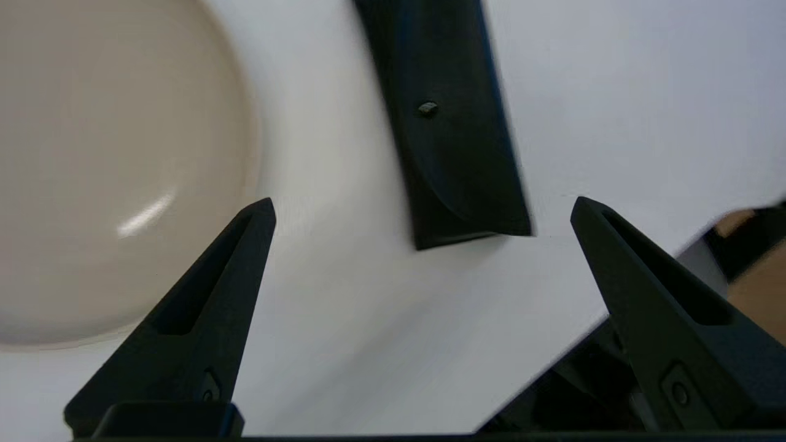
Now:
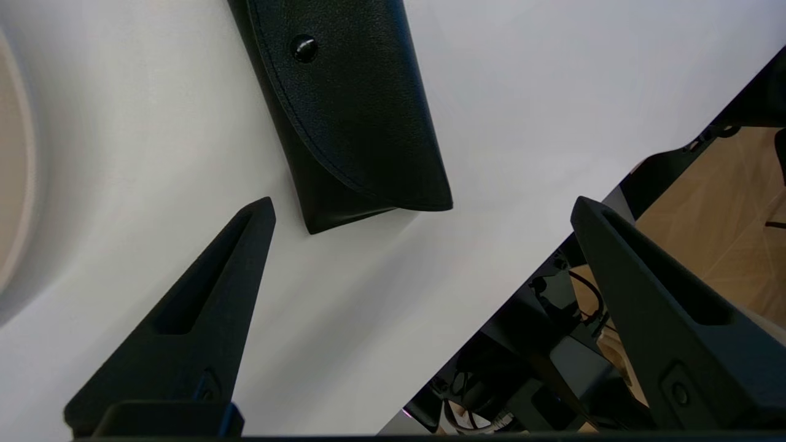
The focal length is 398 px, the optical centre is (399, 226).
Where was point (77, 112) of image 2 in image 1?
[274, 152]
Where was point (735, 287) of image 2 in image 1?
out of view
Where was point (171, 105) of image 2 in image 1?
[331, 149]
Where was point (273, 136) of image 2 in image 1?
[396, 174]
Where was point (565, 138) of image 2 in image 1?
[642, 187]
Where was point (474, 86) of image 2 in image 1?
[557, 140]
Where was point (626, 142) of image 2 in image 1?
[707, 193]
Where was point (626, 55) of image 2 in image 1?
[702, 116]
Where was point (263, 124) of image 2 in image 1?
[390, 165]
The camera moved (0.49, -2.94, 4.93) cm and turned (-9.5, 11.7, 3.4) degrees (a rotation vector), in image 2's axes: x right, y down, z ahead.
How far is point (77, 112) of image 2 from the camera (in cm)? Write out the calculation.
Match in image 1: (274, 152)
Lens distortion: small
Without the rotation = (274, 152) rotated by (9.5, -11.7, -3.4) degrees = (161, 81)
Disparity in x = 161 − 77 = 84 px
Pixels from centre = 161 − 399 = -238 px
Depth = (focal length × move right − pixels from centre × move ahead) / disparity = (398 × 0.49 − (-238) × 4.93) / 84 = (195.02 − (-1173.34)) / 84 = 1368.36 / 84 = 16.3 cm
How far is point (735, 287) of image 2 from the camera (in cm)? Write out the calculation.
Match in image 1: out of view, so can't triangulate
Estimated depth ≈ 177.0 cm
